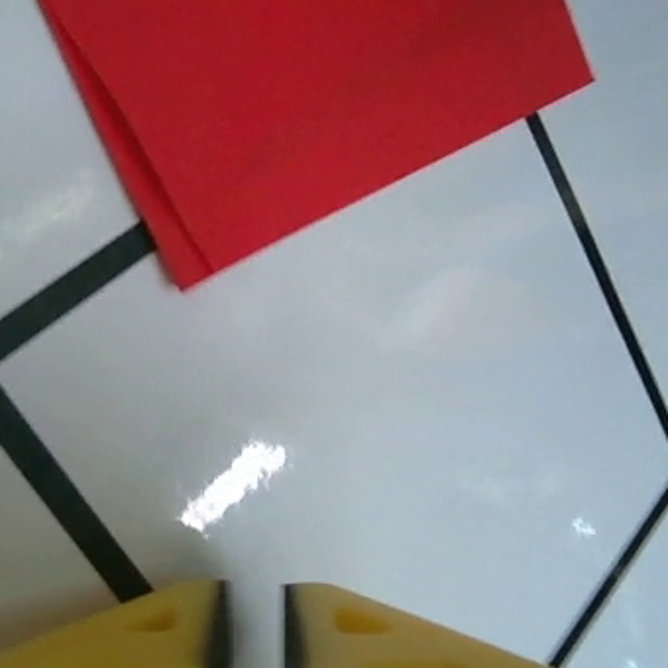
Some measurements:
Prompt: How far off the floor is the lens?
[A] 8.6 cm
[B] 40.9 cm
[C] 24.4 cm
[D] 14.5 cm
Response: A

